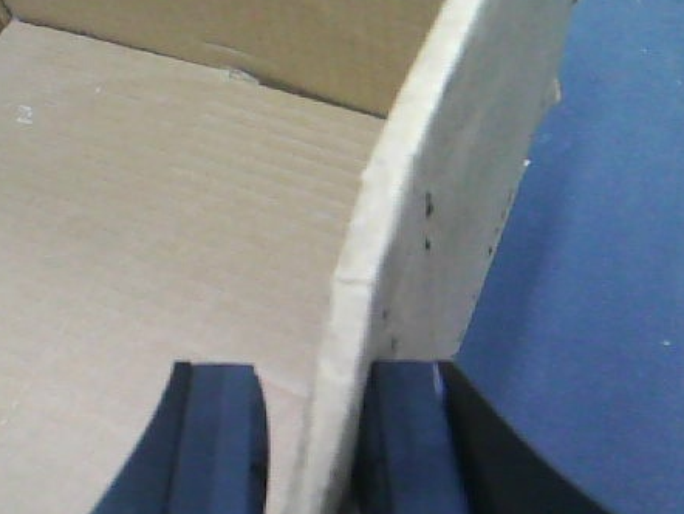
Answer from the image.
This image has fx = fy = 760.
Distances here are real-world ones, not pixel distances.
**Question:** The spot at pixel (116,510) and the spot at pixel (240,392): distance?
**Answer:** 0.02 m.

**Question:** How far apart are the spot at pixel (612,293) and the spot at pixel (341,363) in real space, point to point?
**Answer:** 0.47 m.

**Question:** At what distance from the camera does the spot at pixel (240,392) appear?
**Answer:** 0.10 m.

